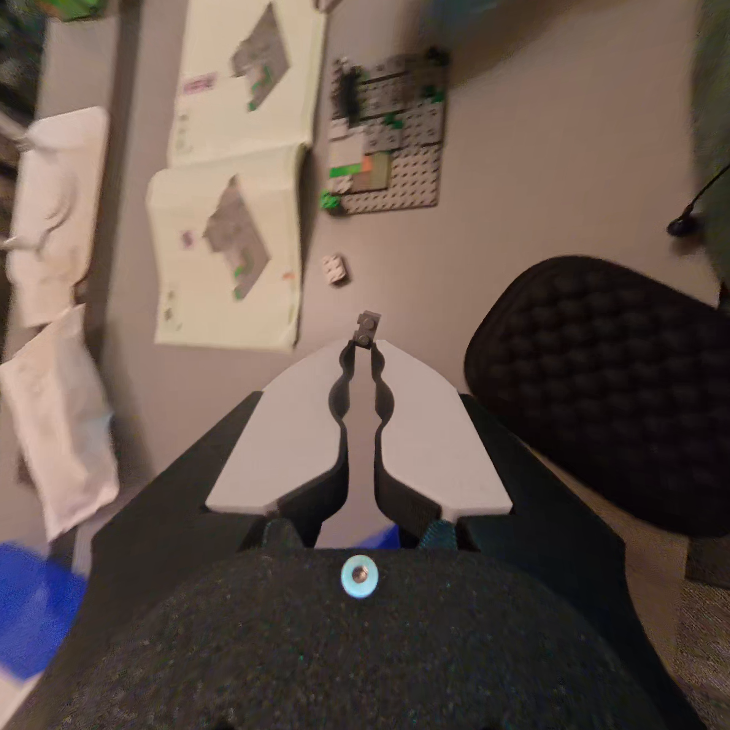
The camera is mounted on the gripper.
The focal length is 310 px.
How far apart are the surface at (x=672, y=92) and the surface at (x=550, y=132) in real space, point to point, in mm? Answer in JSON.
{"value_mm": 70}
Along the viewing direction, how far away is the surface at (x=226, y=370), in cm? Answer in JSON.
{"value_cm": 30.9}
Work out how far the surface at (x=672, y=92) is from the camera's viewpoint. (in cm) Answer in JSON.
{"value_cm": 20.1}
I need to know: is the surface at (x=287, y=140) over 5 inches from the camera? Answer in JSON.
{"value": true}
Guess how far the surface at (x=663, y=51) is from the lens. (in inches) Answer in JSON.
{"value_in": 8.0}
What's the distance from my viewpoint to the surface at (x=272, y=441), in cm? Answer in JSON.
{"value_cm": 7.8}
